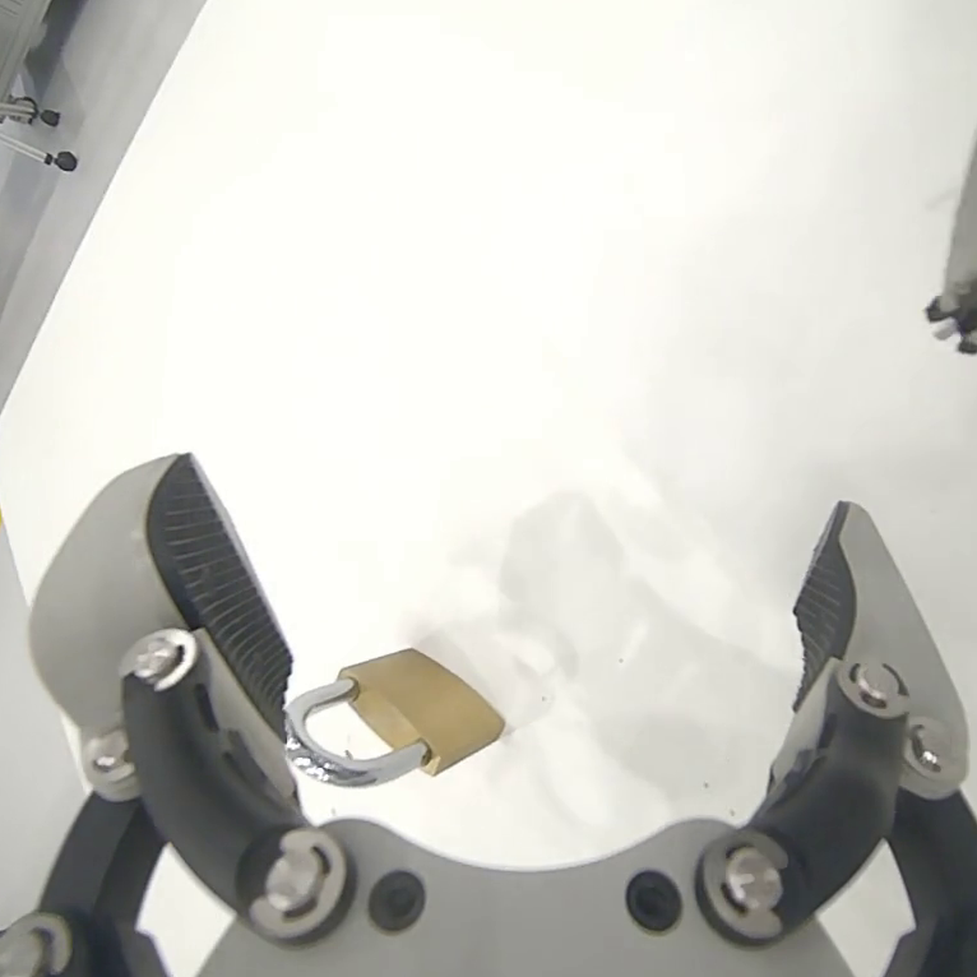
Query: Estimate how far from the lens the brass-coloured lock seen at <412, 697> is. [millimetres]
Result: Around 187 millimetres
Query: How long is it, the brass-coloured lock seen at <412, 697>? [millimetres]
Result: Around 45 millimetres
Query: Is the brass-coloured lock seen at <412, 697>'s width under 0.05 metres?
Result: Yes
